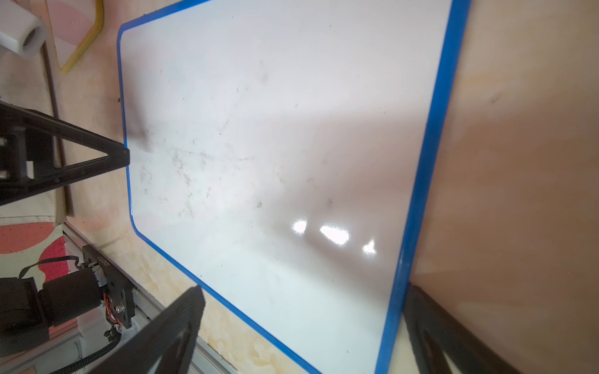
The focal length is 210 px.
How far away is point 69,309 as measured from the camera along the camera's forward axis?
295mm

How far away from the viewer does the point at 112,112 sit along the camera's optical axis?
9.60 inches

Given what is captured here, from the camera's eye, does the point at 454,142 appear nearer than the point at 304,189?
Yes

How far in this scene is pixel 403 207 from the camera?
0.092m

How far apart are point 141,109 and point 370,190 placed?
22.6cm

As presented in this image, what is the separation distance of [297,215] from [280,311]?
0.215 feet

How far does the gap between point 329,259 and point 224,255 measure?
0.300 ft

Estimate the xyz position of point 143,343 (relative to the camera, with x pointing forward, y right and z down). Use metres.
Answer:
(0.066, -0.049, 0.047)

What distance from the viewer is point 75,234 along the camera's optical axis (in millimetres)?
411

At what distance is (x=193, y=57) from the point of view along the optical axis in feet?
0.502

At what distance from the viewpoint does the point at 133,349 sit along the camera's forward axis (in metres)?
0.064

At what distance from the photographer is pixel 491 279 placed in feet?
0.260

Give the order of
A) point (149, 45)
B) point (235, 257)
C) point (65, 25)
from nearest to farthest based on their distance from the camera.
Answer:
point (235, 257) < point (149, 45) < point (65, 25)

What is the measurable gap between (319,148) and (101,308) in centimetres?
46.4

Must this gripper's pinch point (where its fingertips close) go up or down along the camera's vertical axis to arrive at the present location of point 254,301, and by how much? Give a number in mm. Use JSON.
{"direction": "down", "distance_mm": 30}

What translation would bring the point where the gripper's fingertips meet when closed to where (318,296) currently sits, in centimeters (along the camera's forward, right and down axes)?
(2.8, 1.1, 1.1)

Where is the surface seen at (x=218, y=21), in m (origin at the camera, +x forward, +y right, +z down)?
(0.135, -0.052, -0.097)

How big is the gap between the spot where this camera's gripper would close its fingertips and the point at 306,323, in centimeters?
4.7

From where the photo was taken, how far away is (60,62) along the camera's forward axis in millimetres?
322

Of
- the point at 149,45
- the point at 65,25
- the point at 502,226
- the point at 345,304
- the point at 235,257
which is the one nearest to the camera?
the point at 502,226

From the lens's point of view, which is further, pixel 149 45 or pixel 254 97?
pixel 149 45

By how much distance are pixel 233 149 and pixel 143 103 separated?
0.130 m

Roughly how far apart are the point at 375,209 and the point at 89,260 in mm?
475

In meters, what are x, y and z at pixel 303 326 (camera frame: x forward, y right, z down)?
(0.131, 0.003, 0.084)

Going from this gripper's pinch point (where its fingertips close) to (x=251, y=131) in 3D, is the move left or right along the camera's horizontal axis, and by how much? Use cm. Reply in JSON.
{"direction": "left", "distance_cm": 3.0}

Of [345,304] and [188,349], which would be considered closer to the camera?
[188,349]

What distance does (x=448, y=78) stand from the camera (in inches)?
3.08
